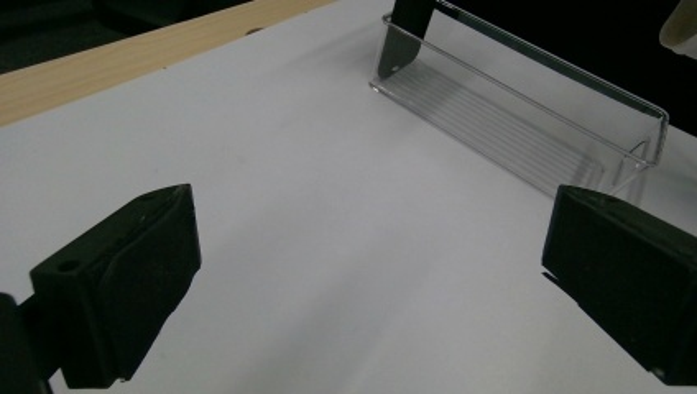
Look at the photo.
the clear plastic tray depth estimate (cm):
40.7
